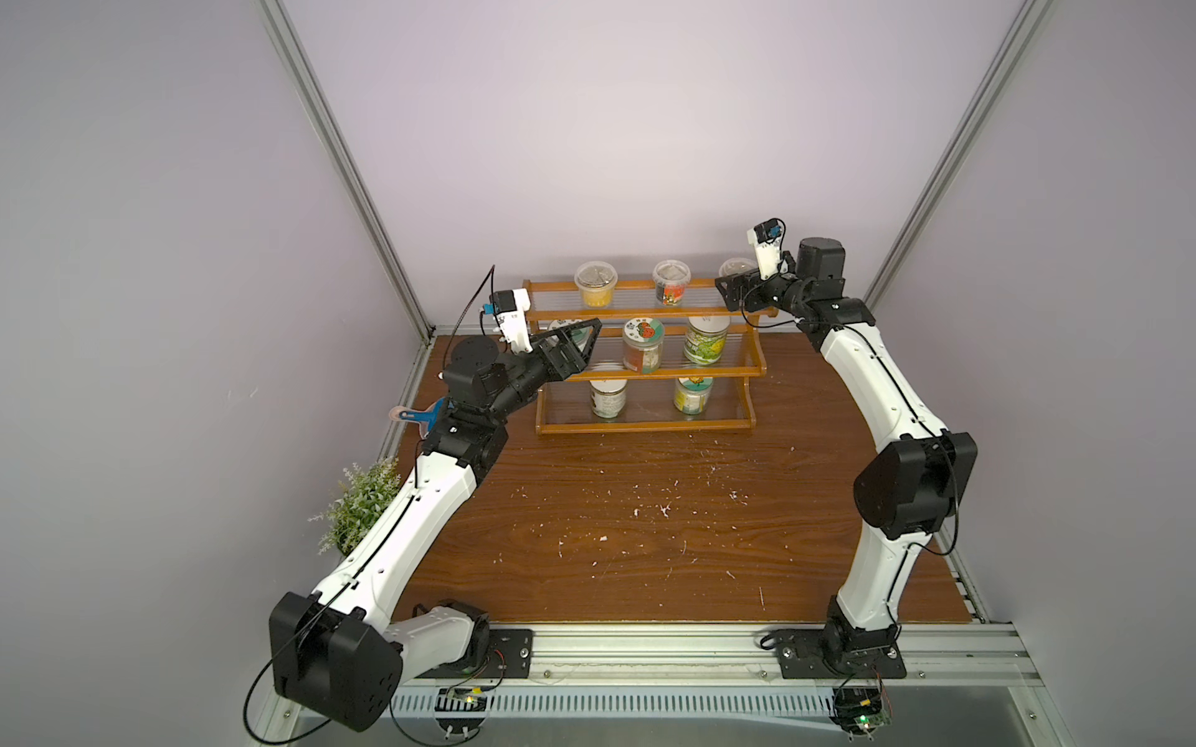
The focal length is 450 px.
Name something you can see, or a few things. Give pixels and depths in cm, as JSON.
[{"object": "yellow seed cup", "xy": [595, 279], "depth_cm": 83.7}, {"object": "strawberry lid seed jar", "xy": [643, 336], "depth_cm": 88.8}, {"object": "red seed cup", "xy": [671, 276], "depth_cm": 84.1}, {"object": "white-lid jar", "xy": [608, 395], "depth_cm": 96.8}, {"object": "teal-lid jar", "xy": [691, 396], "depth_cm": 99.7}, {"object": "small green potted plant", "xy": [365, 490], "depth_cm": 75.7}]
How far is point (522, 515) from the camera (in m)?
0.912
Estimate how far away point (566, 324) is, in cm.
92.0
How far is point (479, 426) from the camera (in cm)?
56.8
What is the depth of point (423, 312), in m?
1.246
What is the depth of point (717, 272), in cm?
85.7
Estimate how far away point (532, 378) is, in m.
0.620
